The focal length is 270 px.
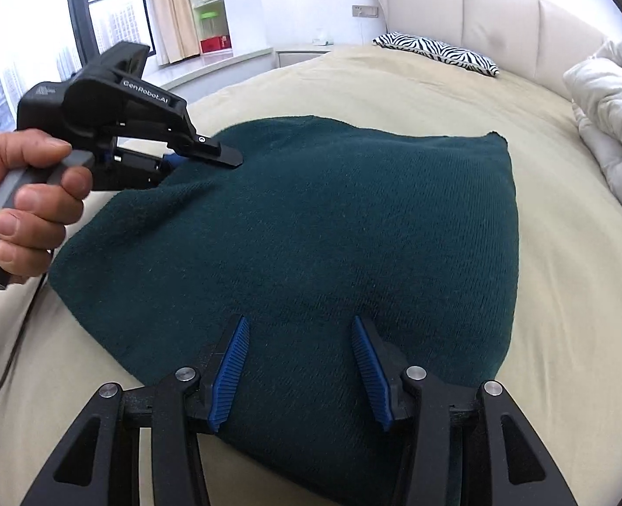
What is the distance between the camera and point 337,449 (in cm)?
8.4

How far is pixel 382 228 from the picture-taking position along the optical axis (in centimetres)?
13.5

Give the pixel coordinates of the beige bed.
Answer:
[568, 322]

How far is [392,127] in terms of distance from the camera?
0.29 m

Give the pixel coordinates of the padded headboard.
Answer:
(502, 12)

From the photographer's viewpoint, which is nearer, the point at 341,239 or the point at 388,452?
the point at 388,452

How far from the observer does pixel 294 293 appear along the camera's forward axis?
128 mm

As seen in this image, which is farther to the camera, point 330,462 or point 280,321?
point 280,321

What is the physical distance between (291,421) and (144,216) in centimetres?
15.6

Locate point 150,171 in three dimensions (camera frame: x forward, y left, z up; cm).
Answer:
(20.5, 14.2, 7.3)

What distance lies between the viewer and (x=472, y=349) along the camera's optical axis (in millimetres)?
101

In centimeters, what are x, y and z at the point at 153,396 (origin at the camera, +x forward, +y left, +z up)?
(6.2, 4.6, -4.2)

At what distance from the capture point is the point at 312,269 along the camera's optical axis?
133 mm

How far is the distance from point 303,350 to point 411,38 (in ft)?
4.47

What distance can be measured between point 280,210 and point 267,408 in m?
0.11

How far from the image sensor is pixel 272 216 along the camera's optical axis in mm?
155

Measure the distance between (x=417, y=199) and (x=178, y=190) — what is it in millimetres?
154

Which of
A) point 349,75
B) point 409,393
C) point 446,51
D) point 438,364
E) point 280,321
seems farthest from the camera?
point 446,51

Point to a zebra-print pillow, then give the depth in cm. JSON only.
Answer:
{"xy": [437, 53], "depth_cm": 82.8}

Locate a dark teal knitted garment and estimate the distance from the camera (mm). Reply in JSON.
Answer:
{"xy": [305, 244], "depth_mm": 141}

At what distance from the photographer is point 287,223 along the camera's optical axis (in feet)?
0.49
